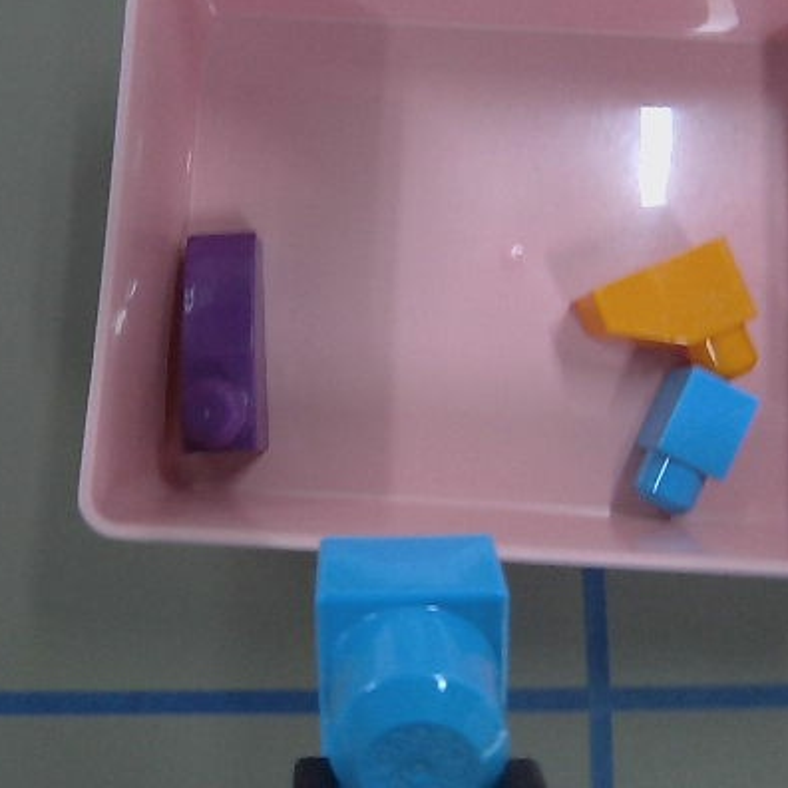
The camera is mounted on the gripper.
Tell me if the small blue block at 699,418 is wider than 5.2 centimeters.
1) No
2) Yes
1

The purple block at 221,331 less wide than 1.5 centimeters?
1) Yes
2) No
2

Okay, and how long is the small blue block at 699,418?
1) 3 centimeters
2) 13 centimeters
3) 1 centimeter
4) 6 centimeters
4

